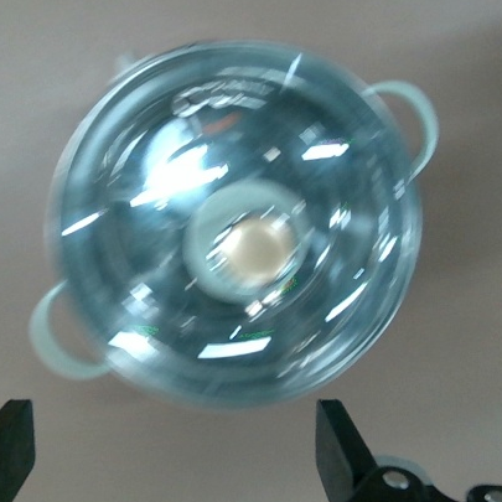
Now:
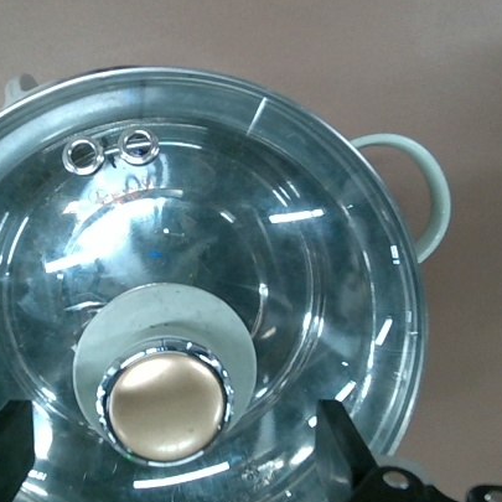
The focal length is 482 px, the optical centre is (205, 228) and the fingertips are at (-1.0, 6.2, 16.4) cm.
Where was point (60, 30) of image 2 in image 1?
[135, 16]
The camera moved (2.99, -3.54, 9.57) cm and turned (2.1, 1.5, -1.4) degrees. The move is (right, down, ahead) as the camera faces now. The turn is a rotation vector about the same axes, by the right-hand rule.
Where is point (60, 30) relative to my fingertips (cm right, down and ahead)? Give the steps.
Match in image 1: (135, 16)
Lens distortion: small
Corrected for the turn = (135, 16) rotated by (-2.1, -1.5, 1.4) degrees = (128, 34)
Disparity in x = 128 − 60 = 68 px
Pixels from centre = 128 − 205 = -77 px
Depth = (focal length × move right − pixels from centre × move ahead) / disparity = (482 × 2.99 − (-77) × 9.57) / 68 = (1441.18 − (-736.89)) / 68 = 2178.07 / 68 = 32.0 cm
Right of the camera ≈ -9.8 cm
Down from the camera ≈ -13.3 cm
Offset = (right, down, depth) − fingertips = (-9.8, -13.3, 32.0) − (-1.0, 6.2, 16.4) = (-8.8, -19.5, 15.6) cm
Would the fingertips close on that exact spot? no
